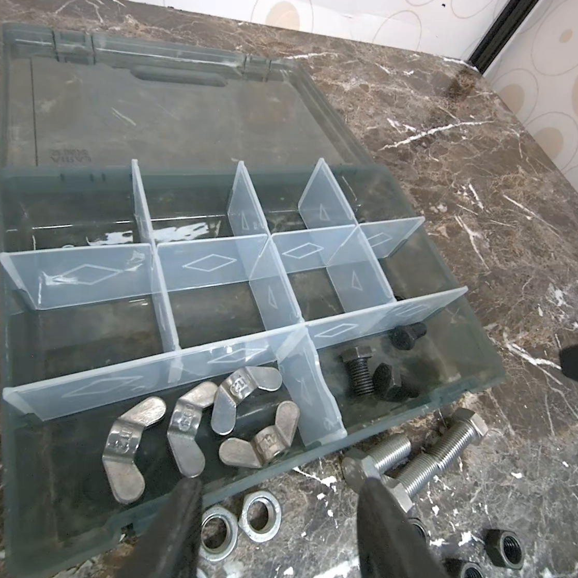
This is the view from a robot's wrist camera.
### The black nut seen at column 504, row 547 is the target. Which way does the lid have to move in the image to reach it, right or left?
right

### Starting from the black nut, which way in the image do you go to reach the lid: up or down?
up

